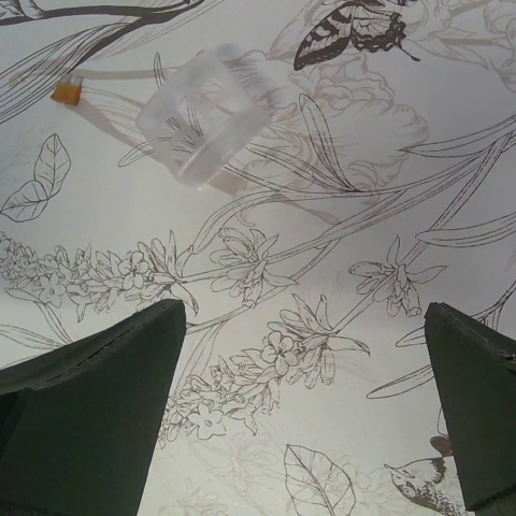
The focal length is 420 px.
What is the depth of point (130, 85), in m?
0.259
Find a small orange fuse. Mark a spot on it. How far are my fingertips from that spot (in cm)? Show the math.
Where the fingertips would meet: at (294, 311), depth ≈ 14.9 cm
Small orange fuse: at (67, 91), depth ≈ 26.9 cm
Ahead = object depth − fingertip depth = 26.9 − 14.9 = 12.0 cm
Right of the fingertips ≈ -15.1 cm
Down from the fingertips ≈ -12.6 cm
Straight-line distance = √(ahead² + right² + down²) = √(12.0² + (-15.1)² + (-12.6)²) = 23.0 cm
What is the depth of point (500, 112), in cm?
20.1
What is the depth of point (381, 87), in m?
0.217
